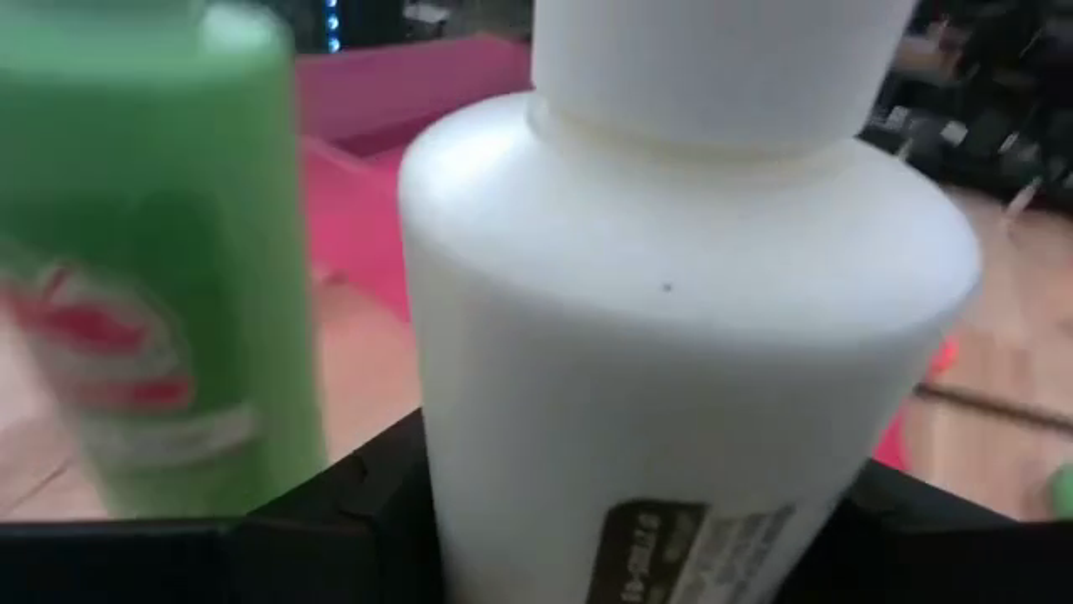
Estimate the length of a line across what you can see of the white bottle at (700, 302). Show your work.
True size ~ 4.6 cm
Endpoints: (413, 302), (963, 302)
Apparent size = 963 - 413 = 550 px
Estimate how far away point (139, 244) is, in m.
0.08
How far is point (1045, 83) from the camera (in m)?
0.47
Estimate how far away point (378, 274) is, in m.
0.24
